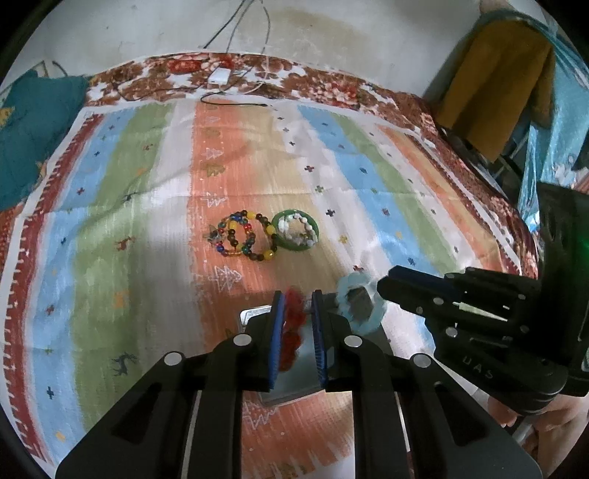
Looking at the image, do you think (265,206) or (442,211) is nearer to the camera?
(265,206)

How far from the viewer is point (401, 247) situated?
403 millimetres

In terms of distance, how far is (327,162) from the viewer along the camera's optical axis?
1.559 ft

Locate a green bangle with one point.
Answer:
[297,230]

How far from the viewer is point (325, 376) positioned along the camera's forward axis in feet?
0.22

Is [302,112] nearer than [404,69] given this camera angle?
Yes

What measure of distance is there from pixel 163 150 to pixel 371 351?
1.556 ft

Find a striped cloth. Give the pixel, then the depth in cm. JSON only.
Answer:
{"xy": [129, 220], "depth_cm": 26.6}

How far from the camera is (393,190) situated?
50.7cm

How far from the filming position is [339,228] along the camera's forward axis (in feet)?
1.23

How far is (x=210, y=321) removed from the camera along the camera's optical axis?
0.767 feet

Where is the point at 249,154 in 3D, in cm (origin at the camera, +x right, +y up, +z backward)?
(-9.9, 17.9, -42.3)

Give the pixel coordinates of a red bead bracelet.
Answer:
(293, 325)

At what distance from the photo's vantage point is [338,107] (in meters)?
0.74

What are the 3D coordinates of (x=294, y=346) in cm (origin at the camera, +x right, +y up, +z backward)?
(-0.2, -6.1, -12.4)

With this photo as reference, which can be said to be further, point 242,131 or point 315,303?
point 242,131

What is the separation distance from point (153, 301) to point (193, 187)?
195 millimetres

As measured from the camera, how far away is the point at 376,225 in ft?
1.34

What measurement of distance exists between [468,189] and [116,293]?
1.11 meters

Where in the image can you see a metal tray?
(291, 383)

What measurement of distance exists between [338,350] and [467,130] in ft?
4.49
